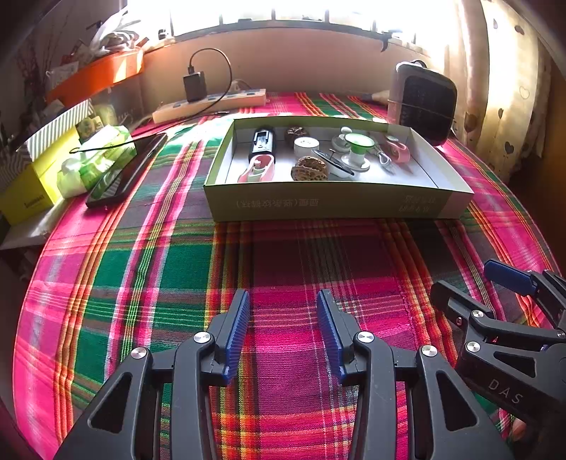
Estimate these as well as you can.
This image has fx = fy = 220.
the box at 336,203 range from camera: 156 mm
the cloth at 149,269 depth from viewpoint: 141 mm
farther from camera (the point at 449,152 vs the point at 325,195): the point at 449,152
3D distance between the box at 336,203 and the cloth at 149,269: 149 mm
more distant of the point at 313,246 / the point at 124,143: the point at 124,143
distance from the point at 435,101 to the point at 325,195: 278 mm
closer: the point at 329,419 or the point at 435,101: the point at 329,419
